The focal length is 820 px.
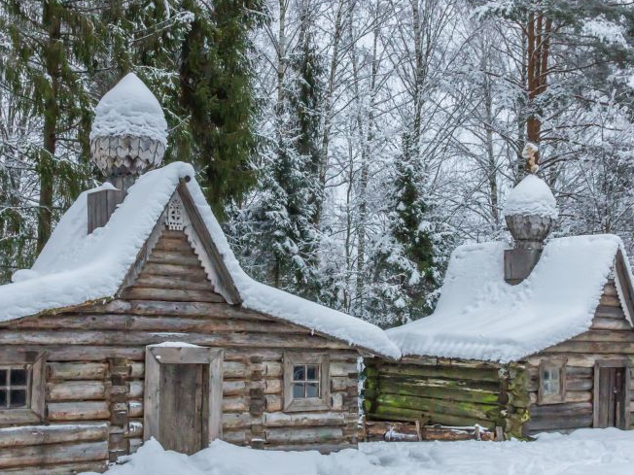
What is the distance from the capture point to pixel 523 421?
1693 cm

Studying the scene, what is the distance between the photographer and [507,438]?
667 inches

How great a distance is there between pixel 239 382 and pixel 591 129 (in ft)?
52.4

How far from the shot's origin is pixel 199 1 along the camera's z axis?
2032cm

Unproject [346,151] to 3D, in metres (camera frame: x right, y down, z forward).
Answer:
(0.92, -2.71, 25.84)

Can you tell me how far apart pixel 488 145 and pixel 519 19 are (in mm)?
4524

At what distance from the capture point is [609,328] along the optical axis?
742 inches

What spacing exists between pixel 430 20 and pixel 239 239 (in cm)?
937

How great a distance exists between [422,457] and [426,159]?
1331 cm

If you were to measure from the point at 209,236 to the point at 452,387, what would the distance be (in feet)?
26.6

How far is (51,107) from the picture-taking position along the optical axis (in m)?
16.8

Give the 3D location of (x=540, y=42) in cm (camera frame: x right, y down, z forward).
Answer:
(638, -559, 2384)

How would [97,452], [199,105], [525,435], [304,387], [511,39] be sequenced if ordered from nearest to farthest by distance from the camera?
1. [97,452]
2. [304,387]
3. [525,435]
4. [199,105]
5. [511,39]

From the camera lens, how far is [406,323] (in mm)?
21433

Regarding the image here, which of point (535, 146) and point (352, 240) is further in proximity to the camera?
point (352, 240)

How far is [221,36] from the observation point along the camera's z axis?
20076 millimetres

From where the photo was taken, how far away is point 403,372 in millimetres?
19971

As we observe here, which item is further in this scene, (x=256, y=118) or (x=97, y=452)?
(x=256, y=118)

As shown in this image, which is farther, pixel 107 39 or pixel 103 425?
pixel 107 39

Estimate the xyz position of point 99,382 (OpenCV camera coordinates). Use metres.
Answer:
(-3.20, 2.13, 11.89)

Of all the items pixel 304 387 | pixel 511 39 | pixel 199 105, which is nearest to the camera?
pixel 304 387

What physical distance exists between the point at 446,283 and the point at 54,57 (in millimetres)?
11084

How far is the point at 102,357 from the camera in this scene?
39.1ft
